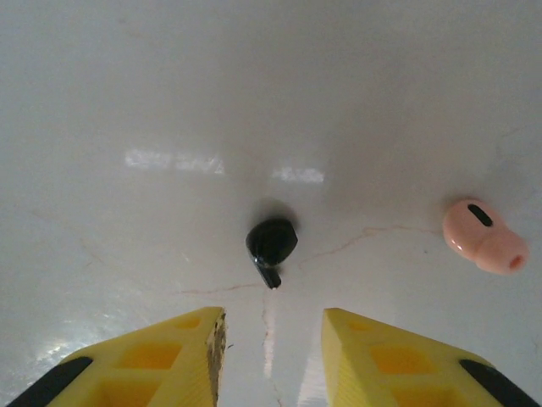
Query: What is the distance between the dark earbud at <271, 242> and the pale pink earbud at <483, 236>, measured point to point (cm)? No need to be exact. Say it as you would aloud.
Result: six centimetres
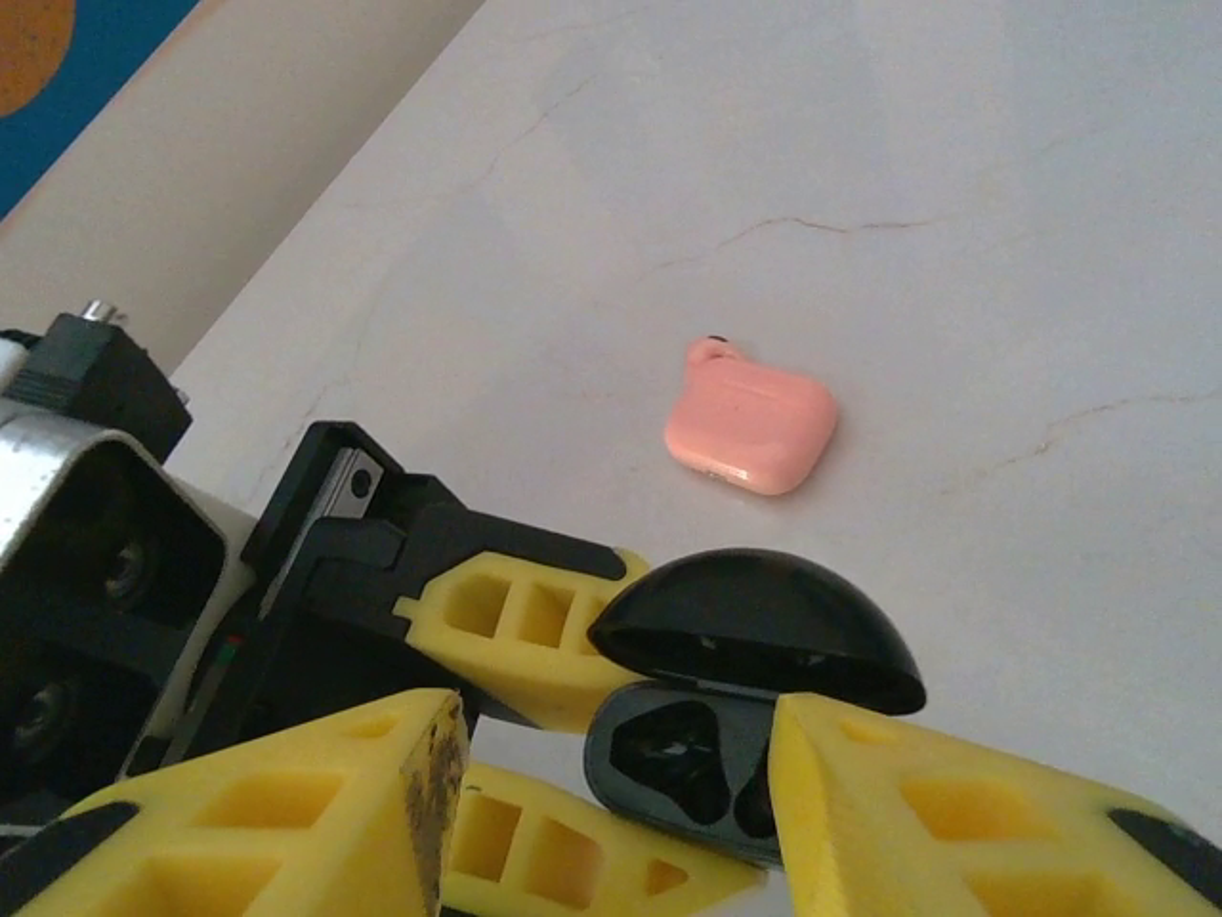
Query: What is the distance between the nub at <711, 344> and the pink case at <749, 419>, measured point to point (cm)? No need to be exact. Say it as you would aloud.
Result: five centimetres
